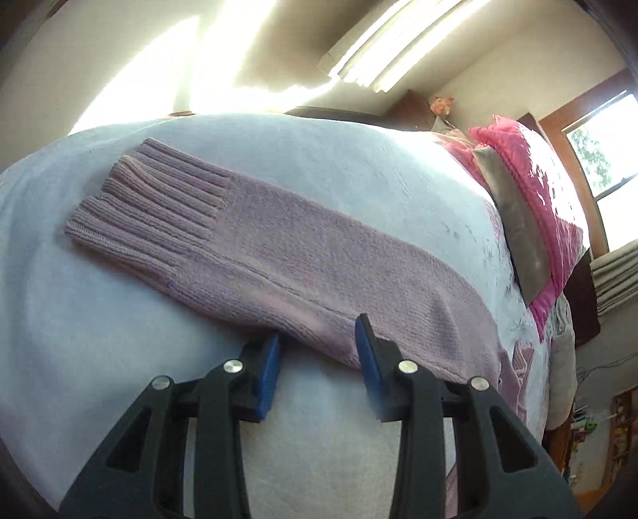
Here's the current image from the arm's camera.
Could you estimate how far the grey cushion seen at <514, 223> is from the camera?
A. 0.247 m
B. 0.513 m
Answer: B.
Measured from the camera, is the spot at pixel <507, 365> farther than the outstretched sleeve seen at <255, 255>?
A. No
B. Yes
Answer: B.
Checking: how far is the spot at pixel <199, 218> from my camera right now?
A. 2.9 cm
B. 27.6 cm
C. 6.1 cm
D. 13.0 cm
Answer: D.
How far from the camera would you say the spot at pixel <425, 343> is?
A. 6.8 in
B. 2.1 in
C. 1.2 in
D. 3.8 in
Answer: A.
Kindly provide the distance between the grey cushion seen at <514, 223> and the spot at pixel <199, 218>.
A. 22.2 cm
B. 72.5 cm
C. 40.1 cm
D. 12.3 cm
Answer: B.
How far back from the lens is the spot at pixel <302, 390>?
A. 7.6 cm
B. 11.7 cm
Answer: B.
